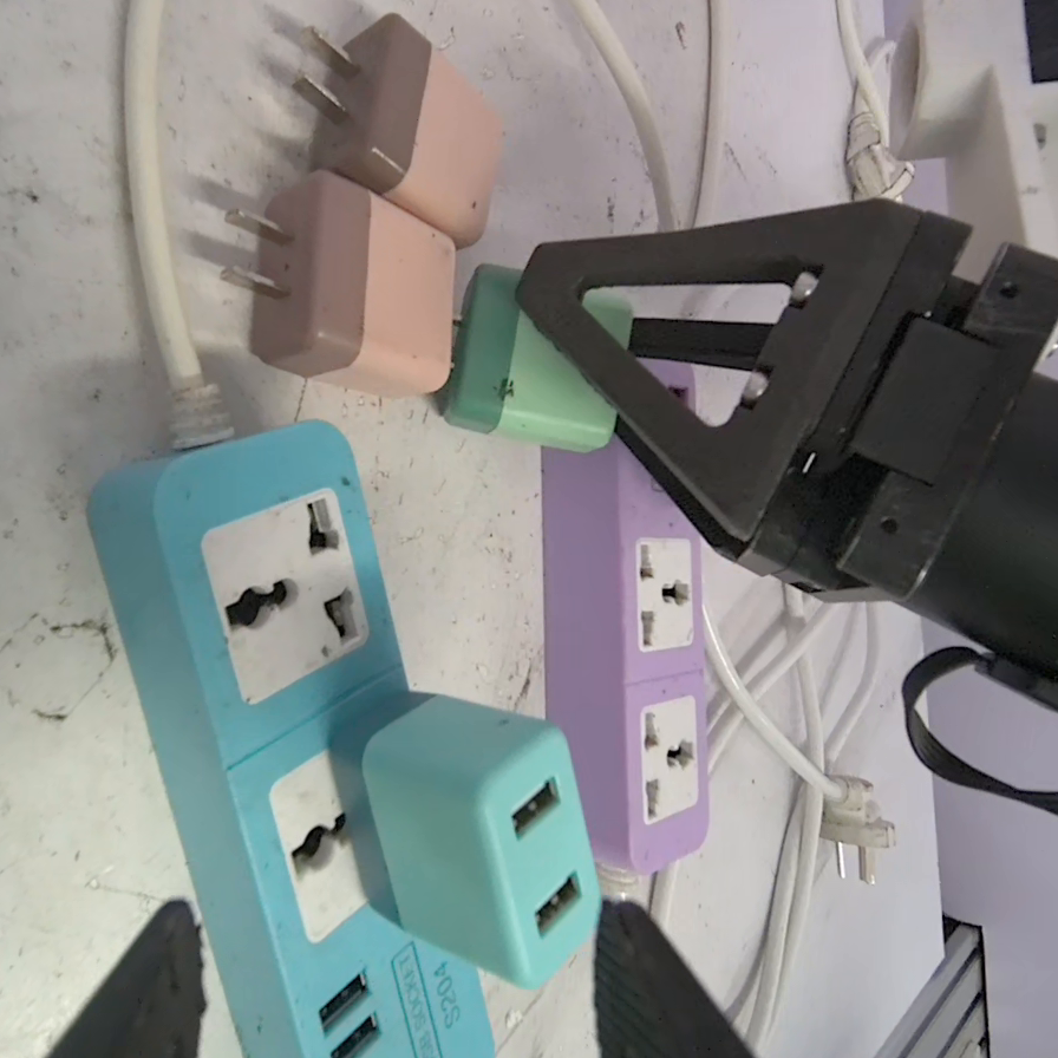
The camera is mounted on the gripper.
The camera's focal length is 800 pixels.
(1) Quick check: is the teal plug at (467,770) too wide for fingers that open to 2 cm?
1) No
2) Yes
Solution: 2) Yes
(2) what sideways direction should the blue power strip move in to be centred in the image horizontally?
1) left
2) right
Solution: 2) right
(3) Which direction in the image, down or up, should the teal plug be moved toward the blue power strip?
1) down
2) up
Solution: 1) down
